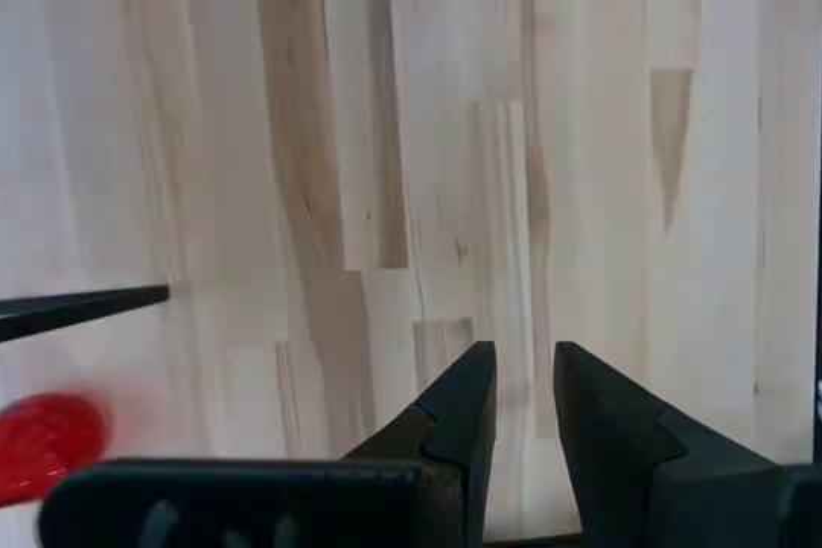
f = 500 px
Before grasping the red vase, does the gripper need to go left? True or false?
true
Determine the axial distance between the fingertips and the red vase. Measure in cm.
17.2 cm along the approach axis.
